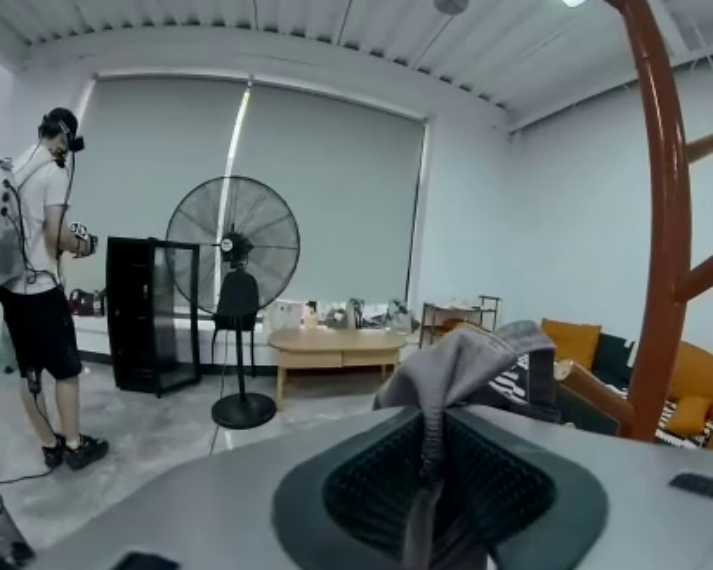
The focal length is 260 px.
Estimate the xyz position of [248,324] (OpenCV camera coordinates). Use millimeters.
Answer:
(-848, 308, 2079)

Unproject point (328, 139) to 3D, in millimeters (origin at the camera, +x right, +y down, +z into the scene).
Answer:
(-306, -1335, 2292)

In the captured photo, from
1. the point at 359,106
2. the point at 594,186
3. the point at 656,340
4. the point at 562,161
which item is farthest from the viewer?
the point at 359,106

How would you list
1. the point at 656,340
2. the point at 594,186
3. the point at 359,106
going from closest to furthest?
1. the point at 656,340
2. the point at 594,186
3. the point at 359,106

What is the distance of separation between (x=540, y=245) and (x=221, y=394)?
296.3 centimetres

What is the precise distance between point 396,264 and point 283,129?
1.641 m

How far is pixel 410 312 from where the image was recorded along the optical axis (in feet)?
7.655

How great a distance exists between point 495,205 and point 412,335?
1645 millimetres

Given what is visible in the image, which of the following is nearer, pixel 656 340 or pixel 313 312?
pixel 656 340

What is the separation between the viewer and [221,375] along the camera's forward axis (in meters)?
2.125

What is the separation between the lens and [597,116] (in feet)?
4.502

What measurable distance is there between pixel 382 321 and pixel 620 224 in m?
2.193

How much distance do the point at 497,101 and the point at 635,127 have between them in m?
1.497

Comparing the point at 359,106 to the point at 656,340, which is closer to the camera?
the point at 656,340

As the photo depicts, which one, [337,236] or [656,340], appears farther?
[337,236]

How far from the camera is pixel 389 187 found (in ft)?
8.008

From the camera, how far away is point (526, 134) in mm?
2202

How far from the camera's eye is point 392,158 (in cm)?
241.4

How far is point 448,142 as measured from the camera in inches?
90.69

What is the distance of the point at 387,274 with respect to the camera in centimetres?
253.2

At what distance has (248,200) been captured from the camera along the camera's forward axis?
59.96 inches

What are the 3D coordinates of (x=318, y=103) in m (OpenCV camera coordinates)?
(-0.438, -1.693, 2.231)

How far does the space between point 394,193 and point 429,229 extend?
1.639 feet
